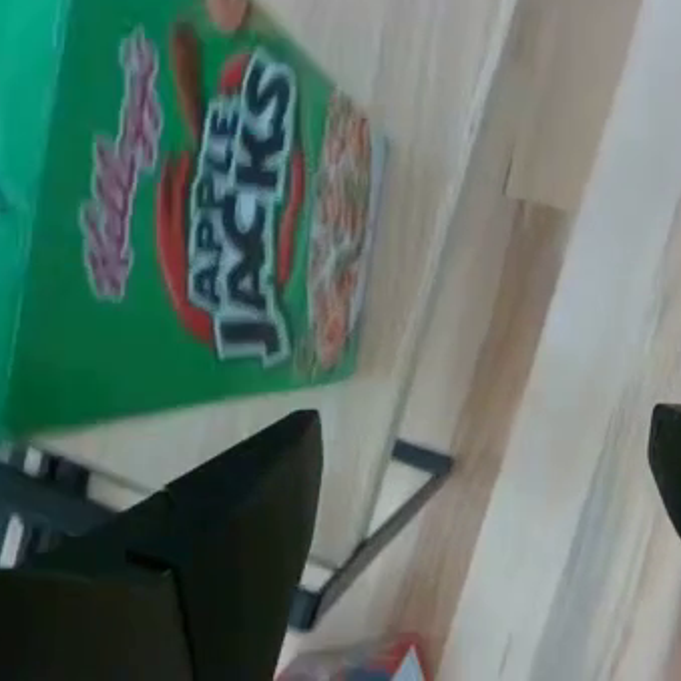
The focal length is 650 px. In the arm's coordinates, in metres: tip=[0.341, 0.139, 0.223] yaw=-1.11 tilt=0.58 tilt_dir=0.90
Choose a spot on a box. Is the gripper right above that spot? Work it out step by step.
Box: at (77, 225)
Spot straight below the gripper: (569, 437)
Error right in the picture ≈ -0.045 m
Error up in the picture ≈ 0.028 m
Picture right, in the arm's axes = (cos(yaw), sin(yaw)) = (cos(-1.11), sin(-1.11)) = (0.445, -0.896)
Picture up, in the arm's axes = (-sin(yaw), cos(yaw)) = (0.896, 0.445)
Move = error right · picture right + error up · picture up = -0.045 · (0.445, -0.896) + 0.028 · (0.896, 0.445) = (0.005, 0.053) m
New position = tip + move = (0.341, 0.139) + (0.005, 0.053) = (0.346, 0.192) m
Distance to move = √(0.005² + 0.053²) = 0.053 m
Lined up (within 0.02 m)? 0.053 ≥ 0.02, so no
